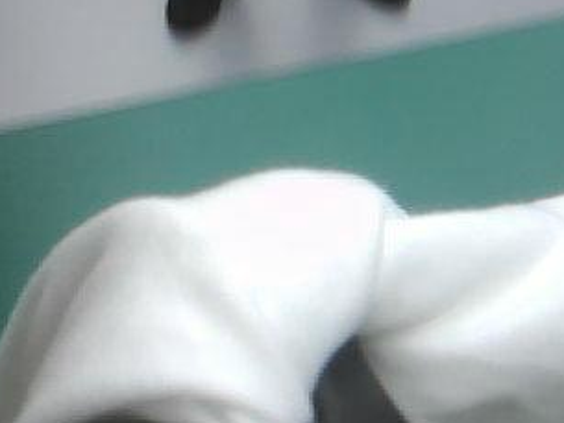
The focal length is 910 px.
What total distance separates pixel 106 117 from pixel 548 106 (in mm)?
350

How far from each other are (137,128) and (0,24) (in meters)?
1.336

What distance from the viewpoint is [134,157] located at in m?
0.681

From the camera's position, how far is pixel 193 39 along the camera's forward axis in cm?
189.1

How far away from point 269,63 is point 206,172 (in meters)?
1.209

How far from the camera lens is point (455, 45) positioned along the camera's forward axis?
76.6 cm

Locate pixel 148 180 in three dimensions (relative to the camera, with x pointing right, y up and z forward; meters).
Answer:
(-0.098, 0.023, 0.669)

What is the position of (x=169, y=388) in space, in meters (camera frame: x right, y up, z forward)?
(-0.011, -0.017, 0.090)

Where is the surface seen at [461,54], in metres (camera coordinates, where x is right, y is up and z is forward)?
(0.150, 0.132, 0.761)

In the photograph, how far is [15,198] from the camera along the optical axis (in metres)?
0.654

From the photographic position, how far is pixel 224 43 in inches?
74.07

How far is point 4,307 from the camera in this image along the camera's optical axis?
0.604 metres

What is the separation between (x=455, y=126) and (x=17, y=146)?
33.6 cm

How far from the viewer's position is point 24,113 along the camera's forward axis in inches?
69.75

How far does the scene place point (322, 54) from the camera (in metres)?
1.867

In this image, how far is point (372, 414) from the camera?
0.307 ft
